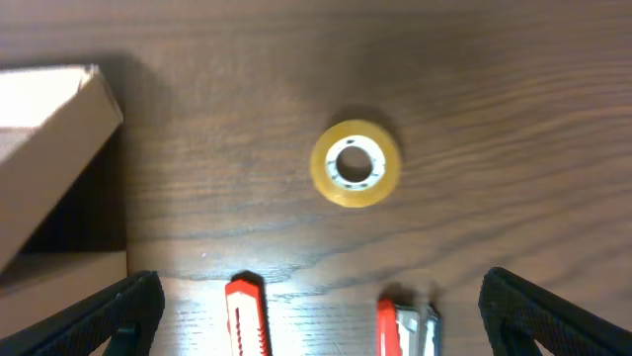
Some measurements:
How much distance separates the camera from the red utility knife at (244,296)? Roughly 0.220 metres.
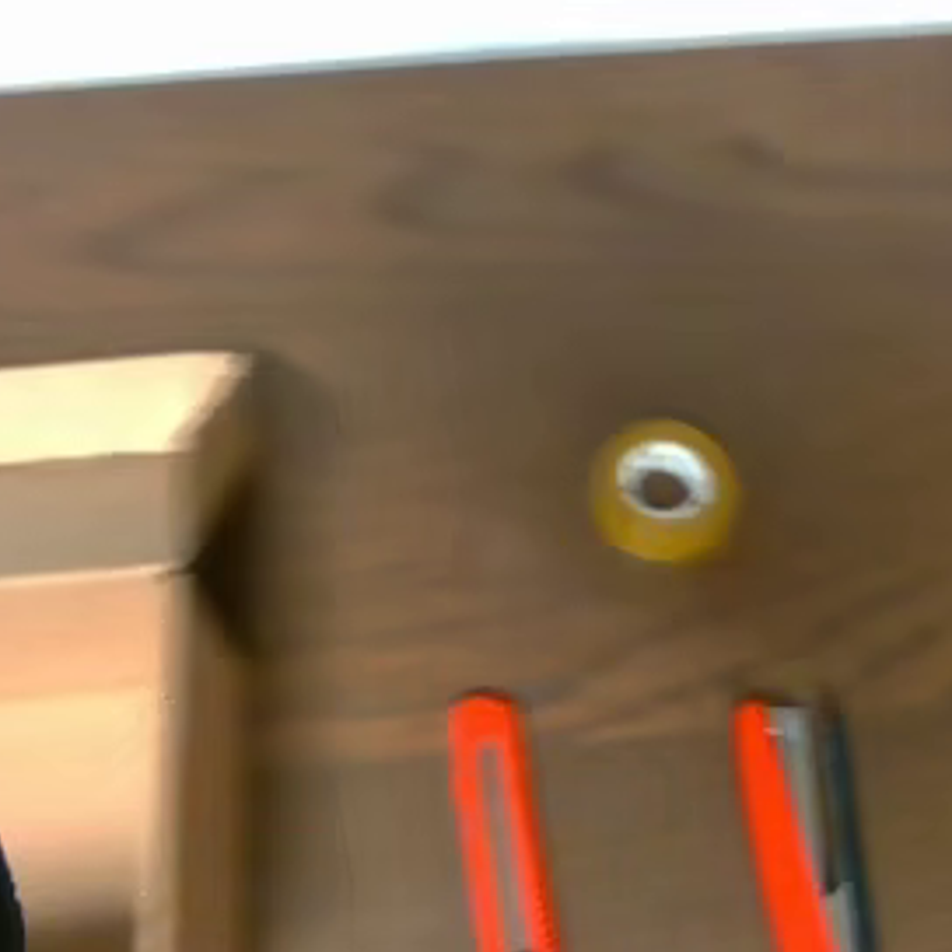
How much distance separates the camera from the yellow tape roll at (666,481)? Roughly 0.465 metres.
